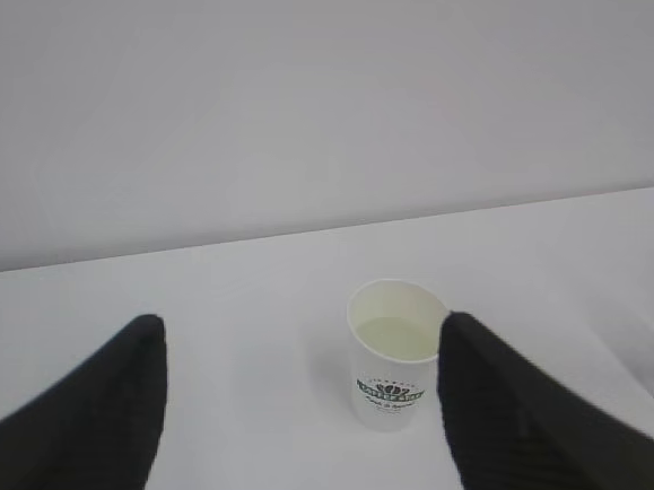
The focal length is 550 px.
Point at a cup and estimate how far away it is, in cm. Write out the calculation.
Position in the image: (397, 317)
Edges: (373, 428), (403, 281)
Apparent size = sqrt((403 - 373)^2 + (428 - 281)^2) = 150 px
Physical size ≈ 12.9 cm
Distance = focal length * physical size / apparent size = 550 * 12.9 / 150 = 47.3 cm
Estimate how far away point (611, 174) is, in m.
0.773
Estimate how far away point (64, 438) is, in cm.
7.4
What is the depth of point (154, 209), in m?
0.655
